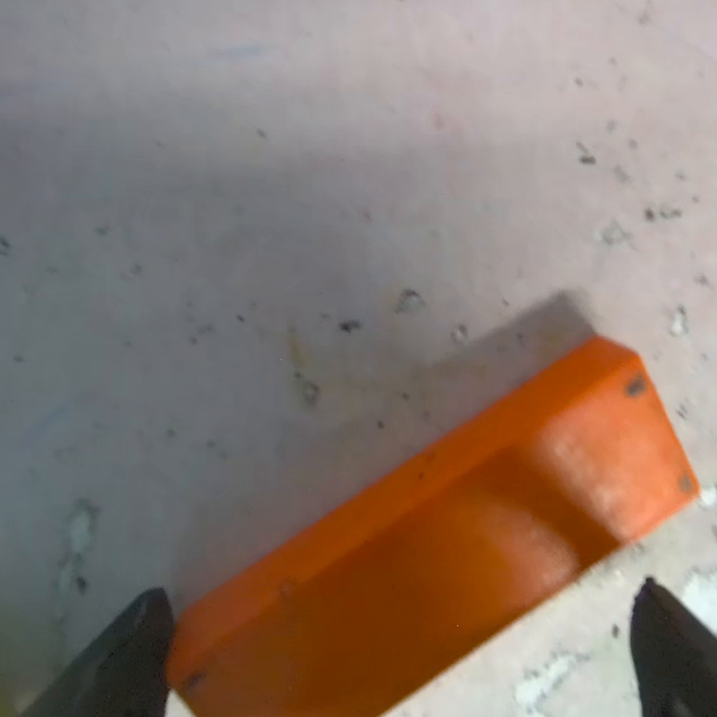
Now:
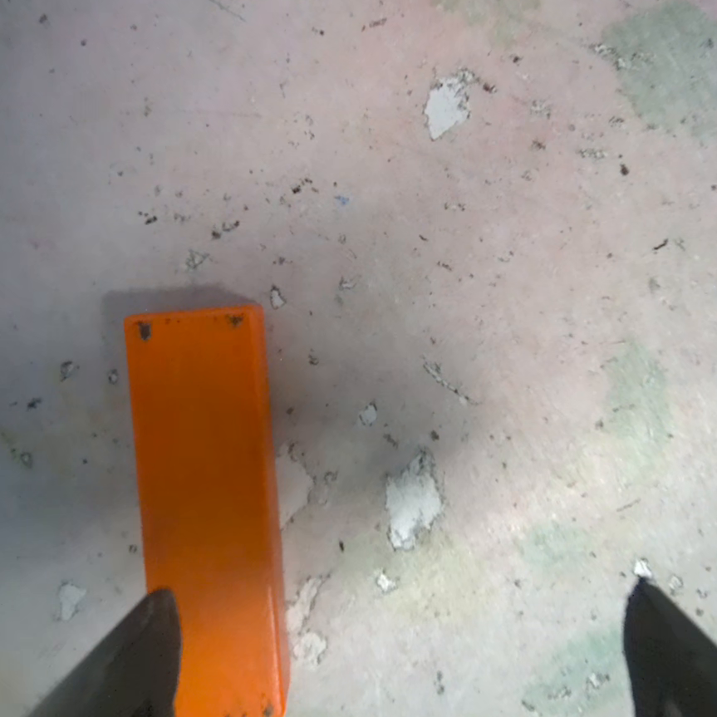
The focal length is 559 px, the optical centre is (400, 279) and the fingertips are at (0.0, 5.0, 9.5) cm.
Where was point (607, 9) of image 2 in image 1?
out of view
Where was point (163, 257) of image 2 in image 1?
[580, 213]
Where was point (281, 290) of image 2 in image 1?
[686, 315]
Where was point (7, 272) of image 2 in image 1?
[388, 139]
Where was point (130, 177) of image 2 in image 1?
[588, 93]
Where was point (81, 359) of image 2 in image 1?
[431, 295]
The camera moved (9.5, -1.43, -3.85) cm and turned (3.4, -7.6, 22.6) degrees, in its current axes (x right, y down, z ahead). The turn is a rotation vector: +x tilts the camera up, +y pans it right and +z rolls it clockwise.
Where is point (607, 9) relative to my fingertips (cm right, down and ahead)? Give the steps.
In image 1: out of view, so can't triangulate
Depth ≈ 13.8 cm
Right of the camera ≈ 5.1 cm
Down from the camera ≈ -6.2 cm
From the fingertips = (right, down, depth) - fingertips = (5.1, -6.2, 13.8) - (0.0, 5.0, 9.5) = (5.1, -11.2, 4.3) cm
Between the fingers? no
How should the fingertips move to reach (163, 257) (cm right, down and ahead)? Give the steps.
In image 1: (580, 213)
Lens distortion: small
Corrected for the turn = (580, 213) rotated by (-3.4, 7.6, -22.6) degrees = (627, 162)
Shift in x = 627 - 163 = 464 px
Pixels from centre = 627 - 400 = 227 px
Depth = (focal length × move right - pixels from centre × move ahead) / shift = (559 × 9.5 - 227 × (-3.85)) / 464 = (5310.5 - (-873.95)) / 464 = 6184.45 / 464 = 13.3 cm
Right of the camera = (x - centre x) × depth / focal length = (163 - 400) × 13.3 / 559 = -5.6 cm
Down from the camera = (y - centre y) × depth / focal length = (257 - 279) × 13.3 / 559 = -0.5 cm
From the fingertips = (right, down, depth) - fingertips = (-5.6, -0.5, 13.3) - (0.0, 5.0, 9.5) = (-5.6, -5.5, 3.8) cm
Between the fingers? no
